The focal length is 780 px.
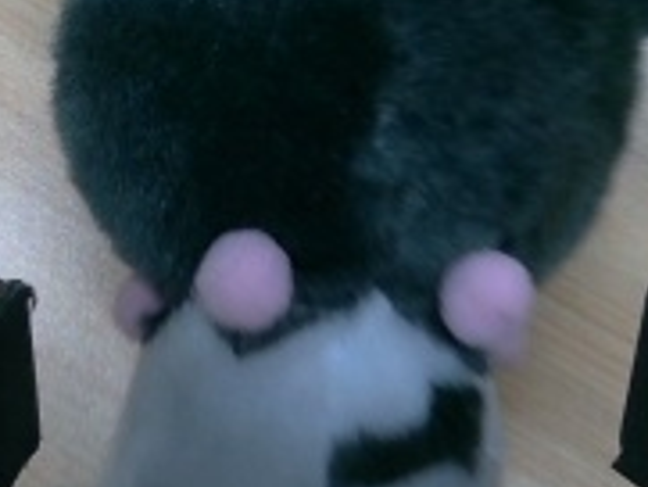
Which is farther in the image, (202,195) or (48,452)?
(48,452)

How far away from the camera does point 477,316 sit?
0.255 feet

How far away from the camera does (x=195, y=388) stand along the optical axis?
74 millimetres

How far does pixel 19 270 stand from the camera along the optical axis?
5.14 inches

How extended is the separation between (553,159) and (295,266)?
0.096 ft

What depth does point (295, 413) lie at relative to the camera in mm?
81

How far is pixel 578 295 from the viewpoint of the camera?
13.0 cm

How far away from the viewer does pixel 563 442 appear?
13.2cm

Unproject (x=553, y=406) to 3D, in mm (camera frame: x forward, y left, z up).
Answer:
(132, -38, -27)

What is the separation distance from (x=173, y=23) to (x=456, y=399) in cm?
5.0

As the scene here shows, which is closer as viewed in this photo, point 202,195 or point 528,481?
point 202,195

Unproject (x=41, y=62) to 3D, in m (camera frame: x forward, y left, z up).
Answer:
(0.128, 0.047, 0.030)

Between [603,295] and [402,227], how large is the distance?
2.37 inches

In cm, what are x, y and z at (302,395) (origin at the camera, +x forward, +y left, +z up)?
(8.1, 0.2, -1.6)

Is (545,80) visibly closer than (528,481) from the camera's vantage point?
Yes

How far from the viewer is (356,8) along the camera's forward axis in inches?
2.95

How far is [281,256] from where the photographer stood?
79mm

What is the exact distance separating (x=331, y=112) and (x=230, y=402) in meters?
0.032

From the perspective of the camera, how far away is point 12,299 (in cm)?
8.9

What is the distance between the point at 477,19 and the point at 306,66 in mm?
17
